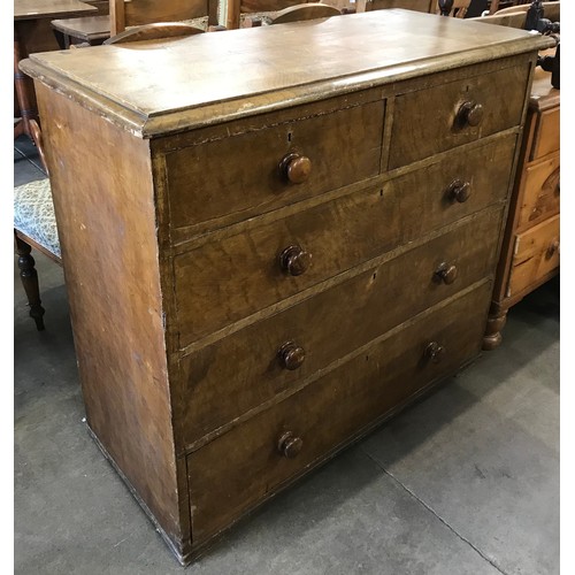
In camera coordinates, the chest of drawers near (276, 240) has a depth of 214 centimeters.
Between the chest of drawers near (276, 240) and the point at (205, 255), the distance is 19 centimeters.
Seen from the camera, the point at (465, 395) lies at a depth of 299 centimeters.
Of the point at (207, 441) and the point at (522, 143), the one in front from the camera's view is the point at (207, 441).
